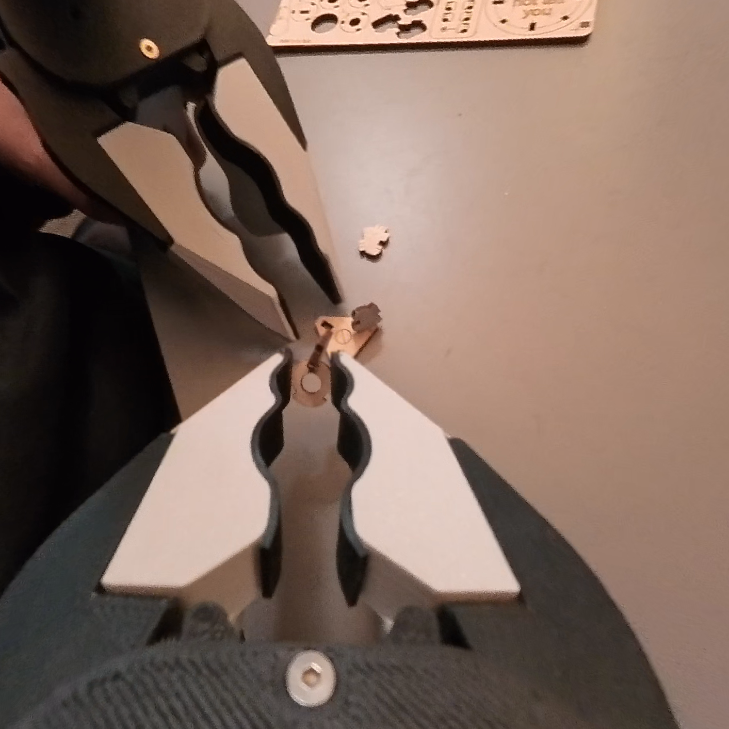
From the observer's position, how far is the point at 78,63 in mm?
132

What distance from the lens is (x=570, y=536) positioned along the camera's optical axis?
6.34 inches

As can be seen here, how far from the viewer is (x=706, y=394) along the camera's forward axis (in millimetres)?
175

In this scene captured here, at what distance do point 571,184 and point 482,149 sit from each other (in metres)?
0.047

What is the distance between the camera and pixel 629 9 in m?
0.250

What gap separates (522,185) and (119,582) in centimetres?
23.0

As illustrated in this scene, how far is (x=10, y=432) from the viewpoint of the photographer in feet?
0.503

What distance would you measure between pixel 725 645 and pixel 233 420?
0.571 feet

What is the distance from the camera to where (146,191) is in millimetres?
146

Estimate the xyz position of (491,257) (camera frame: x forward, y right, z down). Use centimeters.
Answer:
(20.7, 5.7, -4.9)

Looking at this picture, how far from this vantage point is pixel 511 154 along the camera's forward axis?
0.743 ft

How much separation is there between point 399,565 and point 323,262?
0.145 m

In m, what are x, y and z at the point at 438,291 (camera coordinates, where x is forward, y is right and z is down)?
(0.204, 0.033, -0.033)

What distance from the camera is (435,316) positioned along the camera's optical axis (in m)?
0.199

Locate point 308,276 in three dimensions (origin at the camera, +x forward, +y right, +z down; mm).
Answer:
(214, -31, -44)

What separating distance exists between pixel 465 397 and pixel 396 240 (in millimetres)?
87

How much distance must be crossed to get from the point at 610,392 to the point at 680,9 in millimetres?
210

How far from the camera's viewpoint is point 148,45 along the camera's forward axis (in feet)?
0.472
